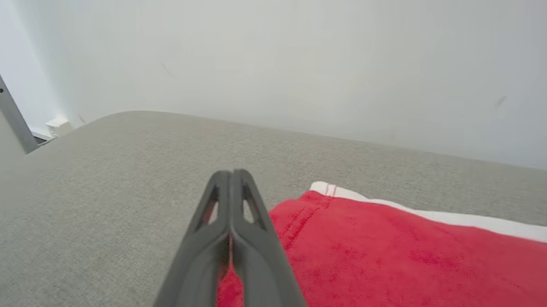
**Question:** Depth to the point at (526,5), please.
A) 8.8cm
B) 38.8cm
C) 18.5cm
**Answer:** B

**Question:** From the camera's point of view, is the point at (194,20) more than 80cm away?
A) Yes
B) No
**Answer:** B

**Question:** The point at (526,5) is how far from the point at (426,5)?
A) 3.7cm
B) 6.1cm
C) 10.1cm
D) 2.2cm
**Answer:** C

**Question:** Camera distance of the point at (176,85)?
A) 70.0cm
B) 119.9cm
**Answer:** A

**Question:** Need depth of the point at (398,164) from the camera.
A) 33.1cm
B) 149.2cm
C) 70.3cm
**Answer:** A

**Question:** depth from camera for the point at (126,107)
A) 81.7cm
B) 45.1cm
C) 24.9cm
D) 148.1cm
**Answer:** A

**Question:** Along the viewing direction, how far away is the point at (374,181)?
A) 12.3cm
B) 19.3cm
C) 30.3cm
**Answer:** C

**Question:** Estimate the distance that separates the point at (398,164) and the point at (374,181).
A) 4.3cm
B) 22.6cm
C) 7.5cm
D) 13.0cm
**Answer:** A

